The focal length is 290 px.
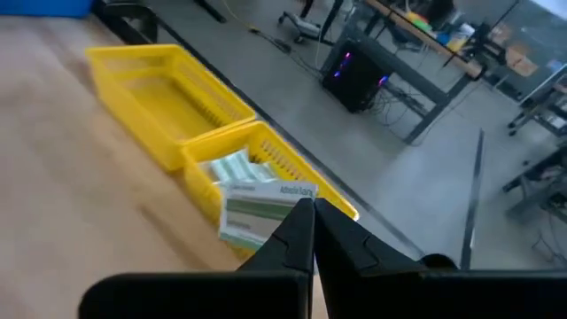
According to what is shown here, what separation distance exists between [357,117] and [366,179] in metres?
0.811

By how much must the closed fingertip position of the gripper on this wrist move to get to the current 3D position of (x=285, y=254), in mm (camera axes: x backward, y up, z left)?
(45, -3, 11)

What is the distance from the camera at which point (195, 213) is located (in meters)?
0.274

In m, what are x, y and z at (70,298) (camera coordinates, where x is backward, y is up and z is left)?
(-0.189, -0.093, 0.146)

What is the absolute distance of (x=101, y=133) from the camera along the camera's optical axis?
0.289m

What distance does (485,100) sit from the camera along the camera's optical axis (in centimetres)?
495.2

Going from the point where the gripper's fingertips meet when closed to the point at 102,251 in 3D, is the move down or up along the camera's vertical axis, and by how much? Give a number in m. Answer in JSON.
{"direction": "down", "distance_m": 0.052}

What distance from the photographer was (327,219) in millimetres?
85

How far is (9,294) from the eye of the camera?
0.581ft

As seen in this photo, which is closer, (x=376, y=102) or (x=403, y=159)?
(x=403, y=159)

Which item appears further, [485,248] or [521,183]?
[521,183]

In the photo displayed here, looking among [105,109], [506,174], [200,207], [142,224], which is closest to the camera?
[142,224]

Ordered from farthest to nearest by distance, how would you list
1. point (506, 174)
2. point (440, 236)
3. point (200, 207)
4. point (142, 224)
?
point (506, 174) > point (440, 236) > point (200, 207) > point (142, 224)

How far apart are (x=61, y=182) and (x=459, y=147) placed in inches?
142.34

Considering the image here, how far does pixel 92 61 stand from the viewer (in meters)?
0.280

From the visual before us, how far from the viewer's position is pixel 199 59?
2058 millimetres

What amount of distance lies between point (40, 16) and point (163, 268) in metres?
0.378

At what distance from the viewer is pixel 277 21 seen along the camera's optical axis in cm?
340.3

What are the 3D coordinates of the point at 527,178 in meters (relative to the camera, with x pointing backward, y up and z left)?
(-2.721, -0.190, -2.289)

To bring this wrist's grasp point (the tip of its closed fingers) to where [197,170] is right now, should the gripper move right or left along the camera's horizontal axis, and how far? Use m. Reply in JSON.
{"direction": "left", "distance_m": 0.089}

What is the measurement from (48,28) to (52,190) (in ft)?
0.837

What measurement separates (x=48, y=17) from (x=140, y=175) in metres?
0.285

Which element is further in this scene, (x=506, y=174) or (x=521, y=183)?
(x=506, y=174)

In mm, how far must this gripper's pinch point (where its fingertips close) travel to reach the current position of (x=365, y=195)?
1782

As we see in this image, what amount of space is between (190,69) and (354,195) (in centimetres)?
153.8

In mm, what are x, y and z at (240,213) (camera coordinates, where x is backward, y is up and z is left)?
(-162, -31, 27)

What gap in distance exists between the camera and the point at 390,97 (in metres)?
2.716
